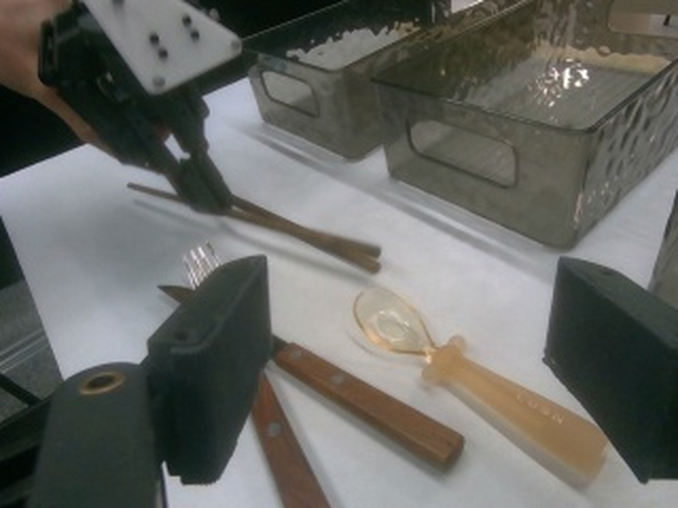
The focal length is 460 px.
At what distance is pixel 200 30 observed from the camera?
0.232m

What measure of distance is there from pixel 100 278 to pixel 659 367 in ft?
1.099

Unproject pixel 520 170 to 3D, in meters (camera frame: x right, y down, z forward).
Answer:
(0.098, -0.045, 0.242)

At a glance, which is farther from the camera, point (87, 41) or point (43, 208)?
point (43, 208)

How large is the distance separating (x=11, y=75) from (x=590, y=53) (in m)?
0.462

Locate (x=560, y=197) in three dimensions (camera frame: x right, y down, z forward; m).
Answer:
(0.116, -0.029, 0.234)

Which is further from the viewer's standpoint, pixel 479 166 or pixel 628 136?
pixel 479 166

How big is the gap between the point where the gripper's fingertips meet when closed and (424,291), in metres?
0.149

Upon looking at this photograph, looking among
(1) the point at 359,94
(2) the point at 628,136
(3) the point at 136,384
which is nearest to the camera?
(3) the point at 136,384

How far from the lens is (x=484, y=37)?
1.173 feet

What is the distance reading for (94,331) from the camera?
0.941 feet

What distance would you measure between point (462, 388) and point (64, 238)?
32.8cm

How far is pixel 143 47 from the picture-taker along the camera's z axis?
0.220 metres

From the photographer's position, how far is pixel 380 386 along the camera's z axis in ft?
0.710

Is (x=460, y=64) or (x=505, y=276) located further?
(x=460, y=64)

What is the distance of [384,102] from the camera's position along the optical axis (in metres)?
0.303

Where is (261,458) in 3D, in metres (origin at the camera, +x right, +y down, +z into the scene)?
(-0.033, 0.089, 0.202)

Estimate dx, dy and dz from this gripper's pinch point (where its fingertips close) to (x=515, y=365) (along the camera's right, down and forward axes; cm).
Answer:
(6.7, 4.5, 9.8)

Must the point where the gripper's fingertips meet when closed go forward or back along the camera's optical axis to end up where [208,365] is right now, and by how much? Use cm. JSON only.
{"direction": "back", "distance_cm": 4.4}

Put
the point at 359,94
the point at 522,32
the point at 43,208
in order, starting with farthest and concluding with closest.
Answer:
the point at 43,208 → the point at 522,32 → the point at 359,94

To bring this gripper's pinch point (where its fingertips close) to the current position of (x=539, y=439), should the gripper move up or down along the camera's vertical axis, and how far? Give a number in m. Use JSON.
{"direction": "down", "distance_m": 0.065}

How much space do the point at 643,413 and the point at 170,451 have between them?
0.244ft

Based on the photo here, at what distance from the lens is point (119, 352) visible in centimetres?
26.9

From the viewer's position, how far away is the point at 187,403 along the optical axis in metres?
0.067

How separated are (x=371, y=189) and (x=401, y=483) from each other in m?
0.213

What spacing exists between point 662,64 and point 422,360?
14.32 inches

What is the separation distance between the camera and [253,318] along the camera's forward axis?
0.087 m
